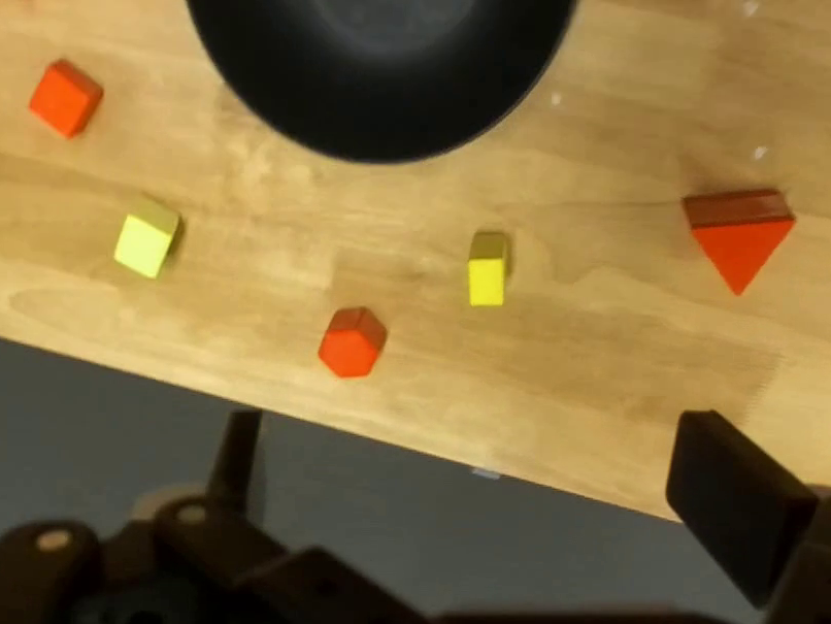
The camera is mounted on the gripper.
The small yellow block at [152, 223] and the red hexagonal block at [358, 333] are 14cm apart.
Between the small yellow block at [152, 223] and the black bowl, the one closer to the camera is the black bowl.
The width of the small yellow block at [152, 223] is 3cm.
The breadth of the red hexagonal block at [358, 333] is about 4cm.
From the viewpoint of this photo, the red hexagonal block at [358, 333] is 46cm away.
